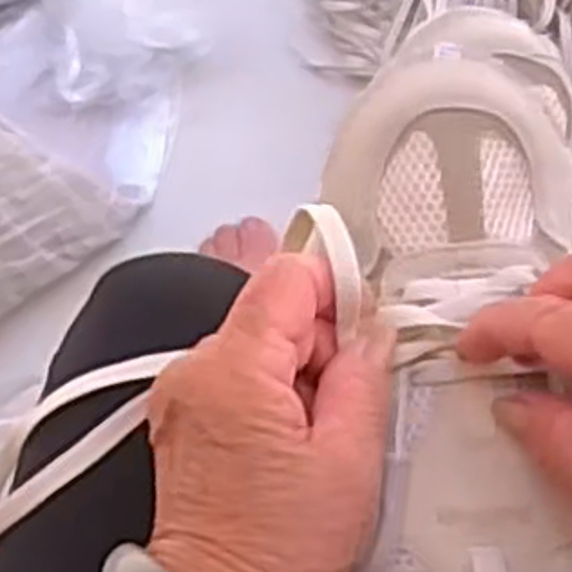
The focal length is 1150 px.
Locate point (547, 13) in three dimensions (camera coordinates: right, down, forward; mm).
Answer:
(193, -201, 827)

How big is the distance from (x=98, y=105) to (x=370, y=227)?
21.22 inches

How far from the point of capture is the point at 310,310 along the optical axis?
34.3 centimetres

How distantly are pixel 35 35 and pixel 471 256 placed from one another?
0.572 meters

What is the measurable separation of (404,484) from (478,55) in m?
0.159

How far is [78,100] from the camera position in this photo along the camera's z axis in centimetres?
87.2

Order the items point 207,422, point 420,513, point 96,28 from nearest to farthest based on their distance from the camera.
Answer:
point 207,422 < point 420,513 < point 96,28

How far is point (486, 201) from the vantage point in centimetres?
39.3

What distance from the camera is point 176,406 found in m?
0.327

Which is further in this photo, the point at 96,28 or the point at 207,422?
the point at 96,28

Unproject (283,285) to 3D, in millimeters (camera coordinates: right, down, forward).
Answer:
(-1, 0, 336)

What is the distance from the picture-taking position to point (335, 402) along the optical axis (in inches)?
13.36

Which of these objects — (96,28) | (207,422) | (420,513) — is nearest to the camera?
(207,422)

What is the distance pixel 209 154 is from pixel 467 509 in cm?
59.1

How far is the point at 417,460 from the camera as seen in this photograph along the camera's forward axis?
0.370m

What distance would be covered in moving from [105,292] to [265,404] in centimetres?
15.3

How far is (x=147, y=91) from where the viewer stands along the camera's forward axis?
0.904 metres

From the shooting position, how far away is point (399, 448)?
1.208 ft

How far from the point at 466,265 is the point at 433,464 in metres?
0.068

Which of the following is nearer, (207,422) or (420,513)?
(207,422)

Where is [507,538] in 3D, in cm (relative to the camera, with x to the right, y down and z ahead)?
(7.0, 8.0, 36.6)

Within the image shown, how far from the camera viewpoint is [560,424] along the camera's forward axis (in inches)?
13.54
